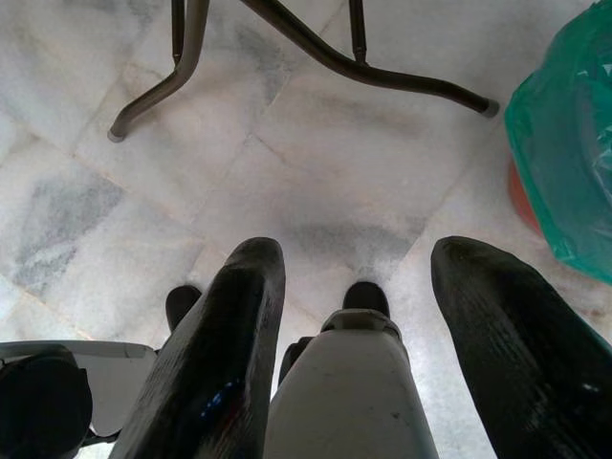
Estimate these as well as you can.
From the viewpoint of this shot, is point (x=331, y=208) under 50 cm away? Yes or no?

No.

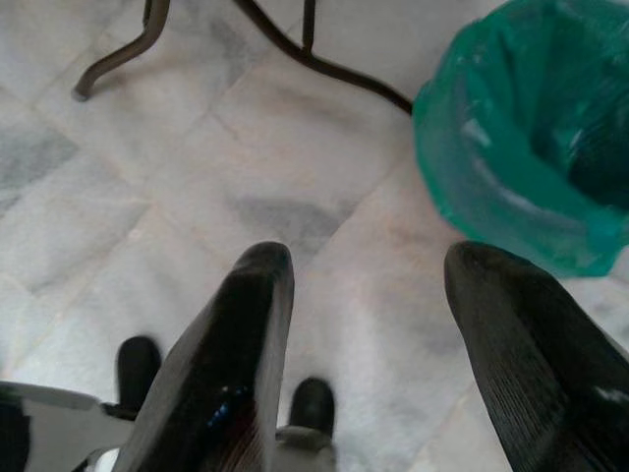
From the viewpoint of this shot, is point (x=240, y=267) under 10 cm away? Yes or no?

Yes.

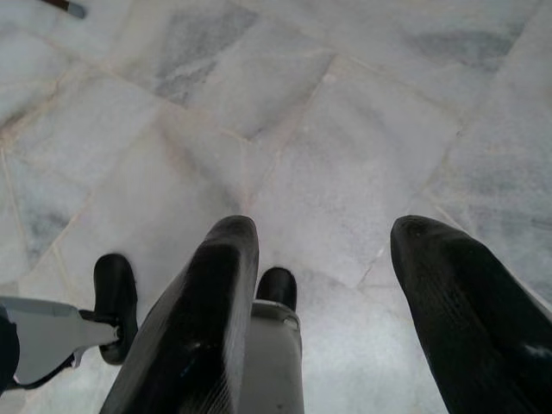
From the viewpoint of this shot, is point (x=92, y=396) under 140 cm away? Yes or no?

Yes.

